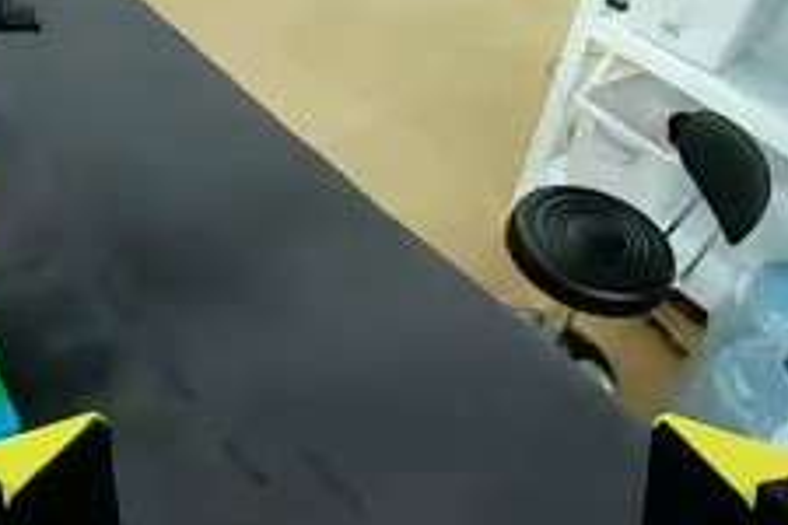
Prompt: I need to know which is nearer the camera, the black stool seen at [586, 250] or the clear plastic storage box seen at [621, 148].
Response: That would be the black stool.

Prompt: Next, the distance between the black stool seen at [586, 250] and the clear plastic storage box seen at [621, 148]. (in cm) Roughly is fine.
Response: Close to 44 cm.

